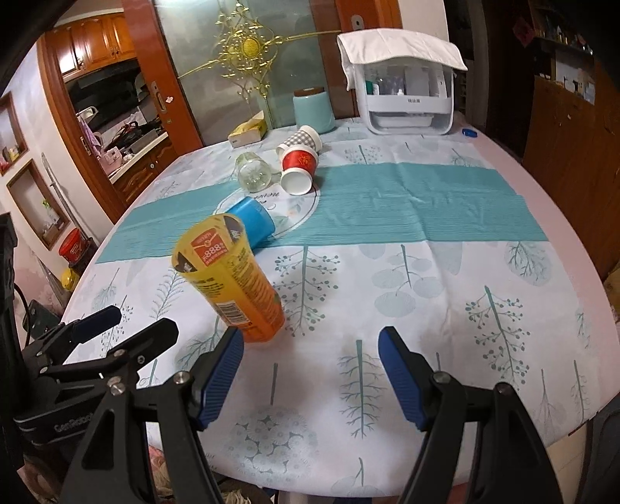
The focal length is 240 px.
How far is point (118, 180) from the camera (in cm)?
106.5
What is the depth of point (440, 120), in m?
0.477
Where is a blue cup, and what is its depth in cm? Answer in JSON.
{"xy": [259, 225], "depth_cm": 30.1}
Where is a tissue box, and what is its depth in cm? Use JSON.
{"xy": [250, 132], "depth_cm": 62.1}
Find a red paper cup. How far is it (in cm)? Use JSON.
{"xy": [300, 160], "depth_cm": 37.2}
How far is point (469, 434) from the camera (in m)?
0.134
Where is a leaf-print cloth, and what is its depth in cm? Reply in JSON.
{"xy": [310, 419], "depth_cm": 18.0}
